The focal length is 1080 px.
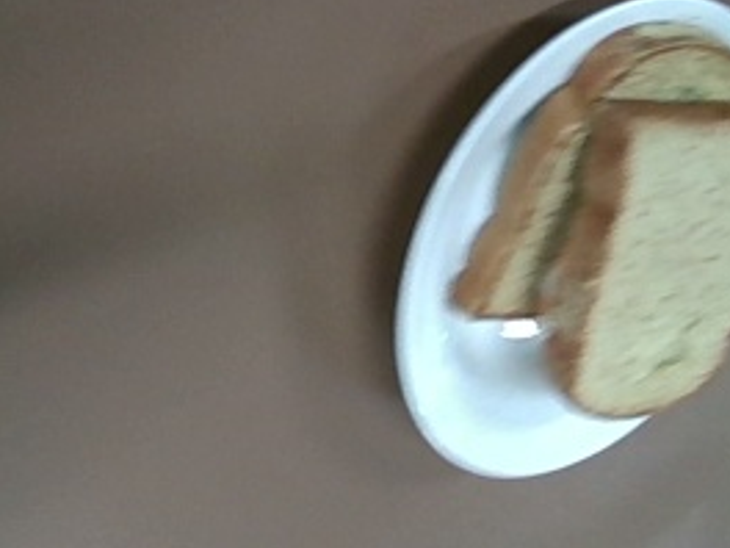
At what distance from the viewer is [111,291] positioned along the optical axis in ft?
1.193

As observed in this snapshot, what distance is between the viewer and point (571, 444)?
0.530 meters

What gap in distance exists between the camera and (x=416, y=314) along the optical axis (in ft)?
1.403

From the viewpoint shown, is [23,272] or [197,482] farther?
[197,482]

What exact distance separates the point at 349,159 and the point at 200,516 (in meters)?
0.154

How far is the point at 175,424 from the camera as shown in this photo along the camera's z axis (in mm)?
405

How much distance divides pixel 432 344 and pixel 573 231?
2.91 inches

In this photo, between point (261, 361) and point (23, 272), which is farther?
point (261, 361)

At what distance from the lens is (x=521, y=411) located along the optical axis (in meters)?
0.506

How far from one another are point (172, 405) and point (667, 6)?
0.812 feet

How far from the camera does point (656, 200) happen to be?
431 mm

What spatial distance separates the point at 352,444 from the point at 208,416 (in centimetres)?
8.0

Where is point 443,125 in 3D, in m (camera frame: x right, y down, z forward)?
(0.030, -0.059, 0.426)

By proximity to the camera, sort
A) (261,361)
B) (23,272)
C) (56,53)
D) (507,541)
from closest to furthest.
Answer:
(56,53), (23,272), (261,361), (507,541)

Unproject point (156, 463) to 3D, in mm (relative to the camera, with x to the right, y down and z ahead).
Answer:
(-80, 71, 406)

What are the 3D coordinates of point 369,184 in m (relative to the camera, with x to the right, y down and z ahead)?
(0.001, -0.035, 0.414)

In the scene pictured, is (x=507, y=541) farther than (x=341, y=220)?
Yes

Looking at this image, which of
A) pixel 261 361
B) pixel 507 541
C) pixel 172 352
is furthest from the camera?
pixel 507 541

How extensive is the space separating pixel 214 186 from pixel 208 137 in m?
0.019

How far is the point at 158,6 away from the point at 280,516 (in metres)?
0.227

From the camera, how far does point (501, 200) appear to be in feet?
1.443

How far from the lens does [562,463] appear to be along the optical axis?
0.529 metres

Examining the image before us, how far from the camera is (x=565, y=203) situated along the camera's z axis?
17.32 inches
